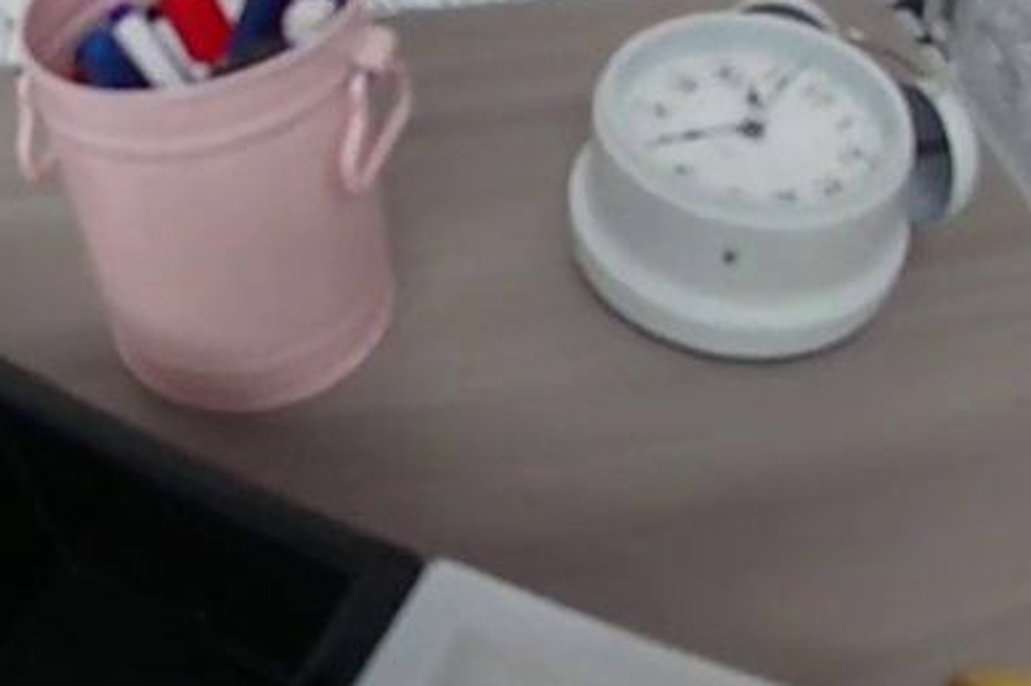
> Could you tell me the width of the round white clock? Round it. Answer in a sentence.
To grasp the round white clock, the gripper must open about 11 cm.
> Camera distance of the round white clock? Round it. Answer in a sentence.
The round white clock lies at roughly 32 cm from the camera.
